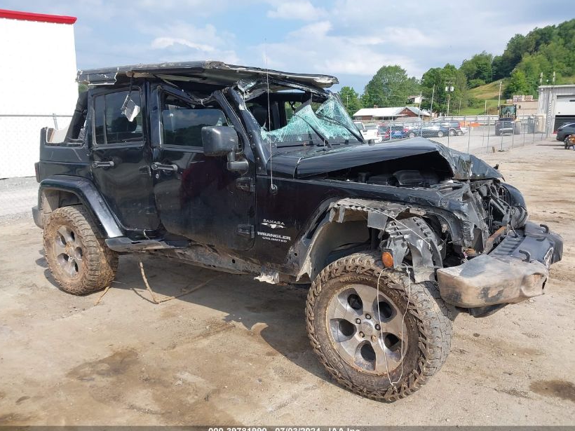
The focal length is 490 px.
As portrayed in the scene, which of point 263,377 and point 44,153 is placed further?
point 44,153

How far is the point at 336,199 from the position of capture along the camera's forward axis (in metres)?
3.53

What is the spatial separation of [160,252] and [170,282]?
1.05 metres

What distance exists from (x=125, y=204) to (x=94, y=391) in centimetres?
201

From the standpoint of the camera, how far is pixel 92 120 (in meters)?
5.27

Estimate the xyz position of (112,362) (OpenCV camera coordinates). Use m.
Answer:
(-1.44, 1.21, 4.01)

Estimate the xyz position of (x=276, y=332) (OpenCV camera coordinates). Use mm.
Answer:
(-101, 1088, 4526)

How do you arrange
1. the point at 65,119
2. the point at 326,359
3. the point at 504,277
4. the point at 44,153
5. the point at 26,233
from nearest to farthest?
1. the point at 504,277
2. the point at 326,359
3. the point at 44,153
4. the point at 26,233
5. the point at 65,119

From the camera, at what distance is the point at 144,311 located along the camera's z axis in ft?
16.7

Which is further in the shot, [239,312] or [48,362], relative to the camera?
[239,312]

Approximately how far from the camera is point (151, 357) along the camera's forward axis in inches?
161

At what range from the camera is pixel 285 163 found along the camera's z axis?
3.81m

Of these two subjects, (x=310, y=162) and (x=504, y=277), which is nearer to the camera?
(x=504, y=277)

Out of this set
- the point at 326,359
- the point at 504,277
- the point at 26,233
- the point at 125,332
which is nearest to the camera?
the point at 504,277

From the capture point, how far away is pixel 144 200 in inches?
189

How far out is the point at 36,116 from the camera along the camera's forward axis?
16.0 metres

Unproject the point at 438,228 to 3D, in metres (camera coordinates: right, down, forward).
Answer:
(1.04, 0.09, 3.36)

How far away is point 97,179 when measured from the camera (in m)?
5.22

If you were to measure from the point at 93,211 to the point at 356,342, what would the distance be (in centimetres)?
313

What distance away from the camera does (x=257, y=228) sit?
3.99 metres

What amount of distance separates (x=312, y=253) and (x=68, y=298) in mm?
3206

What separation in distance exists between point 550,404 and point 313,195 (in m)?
2.17

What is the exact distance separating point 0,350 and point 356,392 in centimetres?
309
